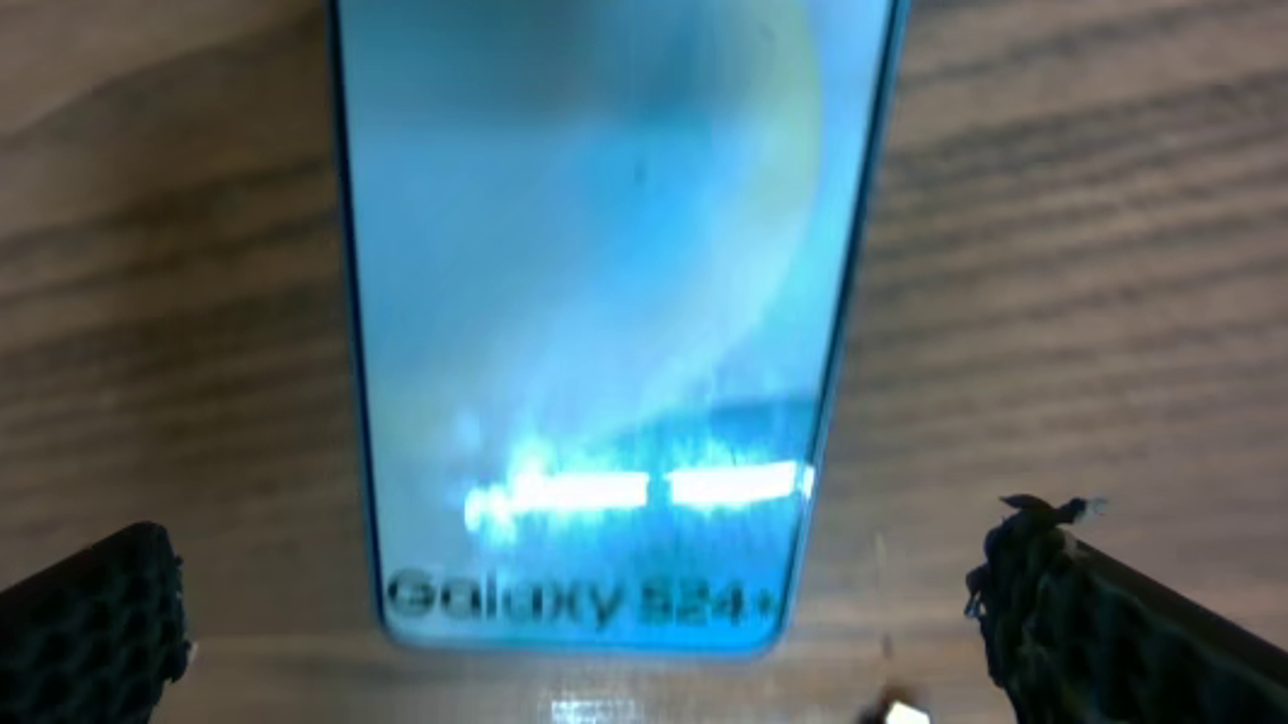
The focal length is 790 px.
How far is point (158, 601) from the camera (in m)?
0.087
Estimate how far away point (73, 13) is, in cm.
11.0
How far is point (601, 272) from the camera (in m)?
0.115
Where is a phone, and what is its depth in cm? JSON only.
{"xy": [618, 13], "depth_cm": 10.0}
